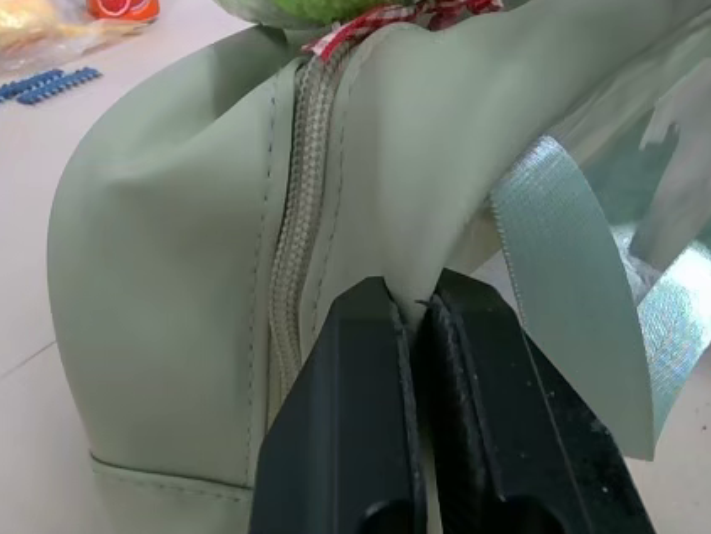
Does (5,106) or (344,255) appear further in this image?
(5,106)

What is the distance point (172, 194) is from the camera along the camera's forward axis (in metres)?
0.125

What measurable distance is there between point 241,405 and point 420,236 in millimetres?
58

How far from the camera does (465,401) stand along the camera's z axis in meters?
0.067

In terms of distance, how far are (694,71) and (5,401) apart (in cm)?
25.2

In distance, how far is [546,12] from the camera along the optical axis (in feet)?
0.405

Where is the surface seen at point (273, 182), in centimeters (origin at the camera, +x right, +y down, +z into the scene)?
(-1.4, -1.5, 11.8)

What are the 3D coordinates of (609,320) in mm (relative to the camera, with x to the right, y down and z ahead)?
(46, 10, 120)

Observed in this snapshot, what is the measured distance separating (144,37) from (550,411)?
0.602 m

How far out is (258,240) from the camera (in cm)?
12.2

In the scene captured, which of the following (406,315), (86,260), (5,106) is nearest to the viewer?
(406,315)

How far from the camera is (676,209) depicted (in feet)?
0.618

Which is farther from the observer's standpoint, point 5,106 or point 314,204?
point 5,106

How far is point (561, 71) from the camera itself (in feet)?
0.374

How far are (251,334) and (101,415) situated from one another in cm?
4.8

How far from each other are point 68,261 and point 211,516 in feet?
0.215

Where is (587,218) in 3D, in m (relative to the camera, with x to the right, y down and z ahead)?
(0.039, -0.008, 0.112)

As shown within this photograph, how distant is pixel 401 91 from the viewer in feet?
0.364

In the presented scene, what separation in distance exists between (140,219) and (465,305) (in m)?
0.075

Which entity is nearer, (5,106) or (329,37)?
(329,37)

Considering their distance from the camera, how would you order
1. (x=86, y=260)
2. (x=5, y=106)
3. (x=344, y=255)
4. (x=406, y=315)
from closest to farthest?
(x=406, y=315) < (x=344, y=255) < (x=86, y=260) < (x=5, y=106)

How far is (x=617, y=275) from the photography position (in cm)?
11.8

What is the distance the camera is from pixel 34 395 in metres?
0.252
